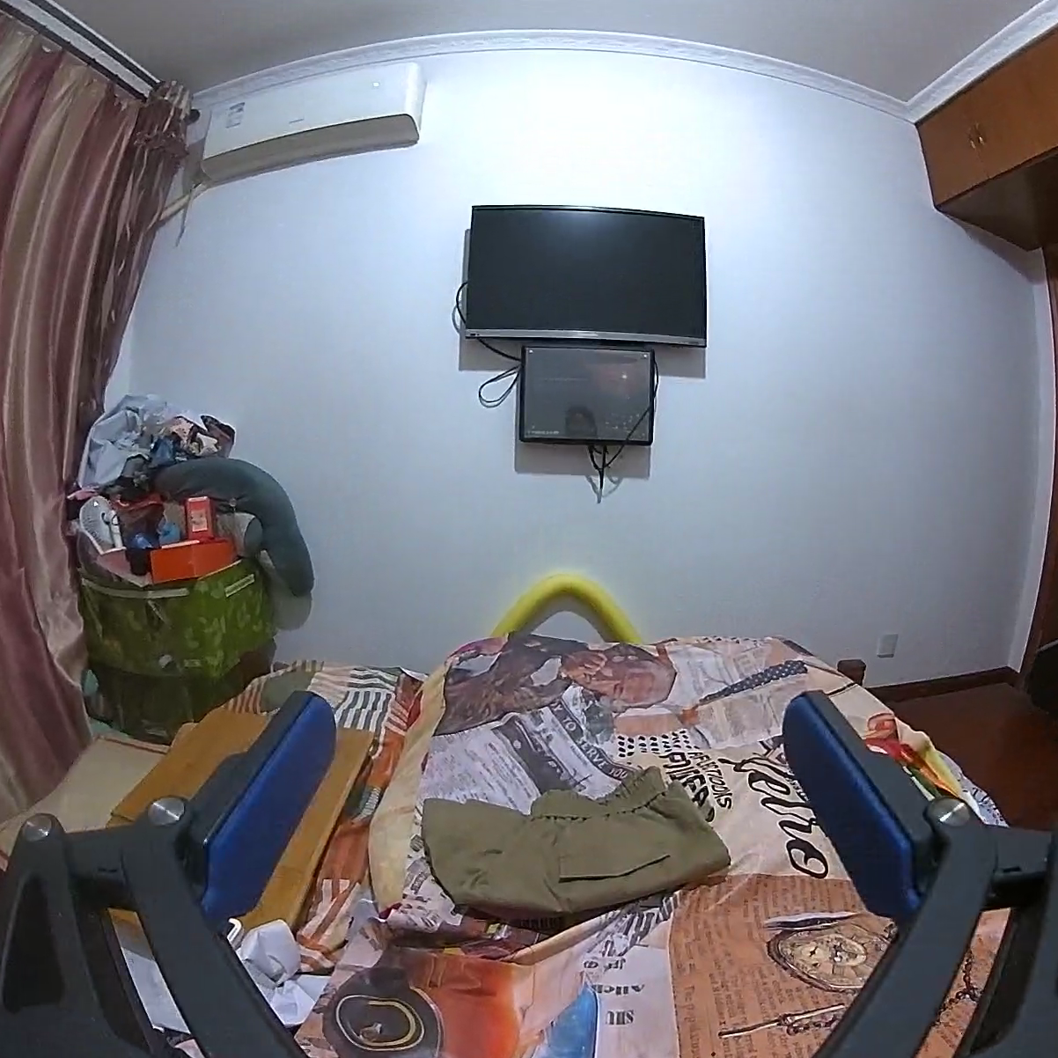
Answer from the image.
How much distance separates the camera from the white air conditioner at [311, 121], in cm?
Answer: 127.1 cm
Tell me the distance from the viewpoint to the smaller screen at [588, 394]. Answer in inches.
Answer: 61.4 in
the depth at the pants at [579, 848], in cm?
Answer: 53.5 cm
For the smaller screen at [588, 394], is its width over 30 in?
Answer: nope
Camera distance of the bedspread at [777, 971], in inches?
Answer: 12.7 in
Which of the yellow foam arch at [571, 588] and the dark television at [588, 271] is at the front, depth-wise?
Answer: the dark television
